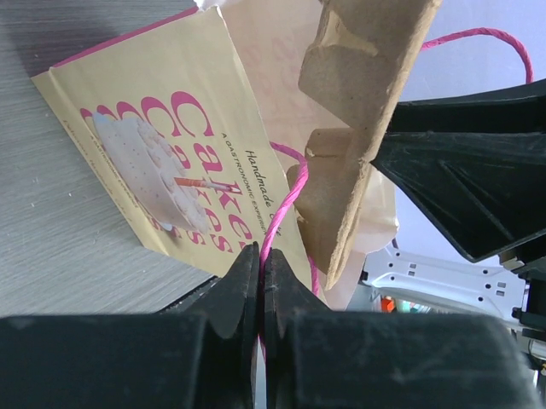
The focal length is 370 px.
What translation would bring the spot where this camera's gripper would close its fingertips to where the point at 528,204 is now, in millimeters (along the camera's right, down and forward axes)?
(119, -19, 15)

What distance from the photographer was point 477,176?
169 mm

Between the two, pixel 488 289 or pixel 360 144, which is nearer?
pixel 360 144

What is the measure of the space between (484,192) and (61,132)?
361 mm

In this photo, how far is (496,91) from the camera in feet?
0.618

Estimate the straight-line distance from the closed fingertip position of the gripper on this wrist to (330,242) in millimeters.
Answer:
57

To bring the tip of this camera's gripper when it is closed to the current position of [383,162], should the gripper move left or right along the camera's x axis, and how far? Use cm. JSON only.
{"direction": "right", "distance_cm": 6.1}

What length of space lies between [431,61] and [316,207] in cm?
62.9

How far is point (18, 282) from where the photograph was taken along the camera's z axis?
337mm

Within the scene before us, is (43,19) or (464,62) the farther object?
(464,62)

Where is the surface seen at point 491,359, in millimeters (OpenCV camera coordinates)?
(19, 13, 32)

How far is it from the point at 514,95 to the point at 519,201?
2.12 inches

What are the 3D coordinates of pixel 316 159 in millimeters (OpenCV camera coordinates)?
(22, -23, 192)

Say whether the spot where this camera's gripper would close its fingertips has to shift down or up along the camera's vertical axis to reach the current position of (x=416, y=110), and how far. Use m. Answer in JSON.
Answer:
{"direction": "up", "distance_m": 0.069}

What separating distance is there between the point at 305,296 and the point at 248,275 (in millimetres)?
21

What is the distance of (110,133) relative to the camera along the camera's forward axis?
0.956ft

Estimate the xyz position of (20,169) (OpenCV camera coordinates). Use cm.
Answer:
(-23.1, -3.2, 33.1)

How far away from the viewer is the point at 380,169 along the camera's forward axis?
0.189 m

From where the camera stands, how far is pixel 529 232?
6.38 inches

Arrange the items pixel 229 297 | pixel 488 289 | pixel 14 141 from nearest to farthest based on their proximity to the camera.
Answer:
pixel 229 297
pixel 14 141
pixel 488 289

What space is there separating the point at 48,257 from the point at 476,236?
0.366 metres

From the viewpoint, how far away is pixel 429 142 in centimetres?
17.0

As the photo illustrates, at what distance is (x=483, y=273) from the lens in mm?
473

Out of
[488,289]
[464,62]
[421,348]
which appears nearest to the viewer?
[421,348]

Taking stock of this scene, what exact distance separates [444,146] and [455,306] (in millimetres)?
396

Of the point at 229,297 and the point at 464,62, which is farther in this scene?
the point at 464,62

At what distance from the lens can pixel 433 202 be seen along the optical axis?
188mm
